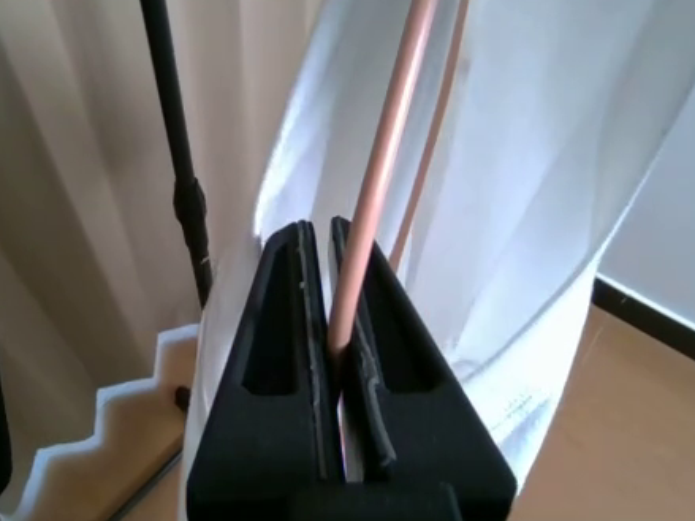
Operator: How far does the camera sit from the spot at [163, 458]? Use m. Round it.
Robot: About 1.14m.
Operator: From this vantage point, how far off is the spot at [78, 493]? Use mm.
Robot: About 1070mm.
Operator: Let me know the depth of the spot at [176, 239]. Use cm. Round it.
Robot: About 103cm.
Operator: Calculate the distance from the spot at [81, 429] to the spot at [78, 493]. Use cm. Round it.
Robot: About 16cm.
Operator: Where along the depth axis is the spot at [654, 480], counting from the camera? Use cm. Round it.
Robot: About 117cm.
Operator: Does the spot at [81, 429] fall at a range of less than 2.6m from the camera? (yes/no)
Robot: Yes.
